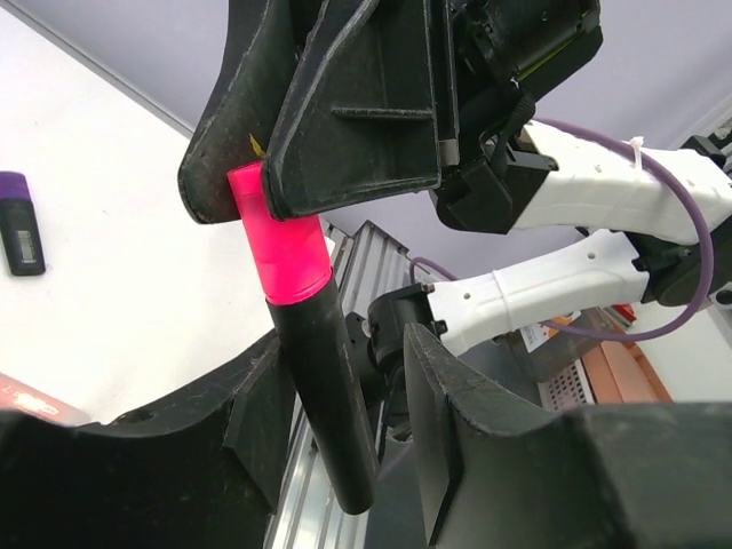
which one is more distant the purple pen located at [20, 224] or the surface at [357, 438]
the purple pen located at [20, 224]

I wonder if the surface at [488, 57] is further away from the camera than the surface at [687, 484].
yes

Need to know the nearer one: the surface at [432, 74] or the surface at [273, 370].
the surface at [273, 370]

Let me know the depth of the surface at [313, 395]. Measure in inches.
about 5.0 inches

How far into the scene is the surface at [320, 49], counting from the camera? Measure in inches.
about 4.4 inches

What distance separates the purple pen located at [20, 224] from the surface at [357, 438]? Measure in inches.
about 15.5 inches

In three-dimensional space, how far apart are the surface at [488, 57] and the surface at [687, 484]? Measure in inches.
about 8.7 inches

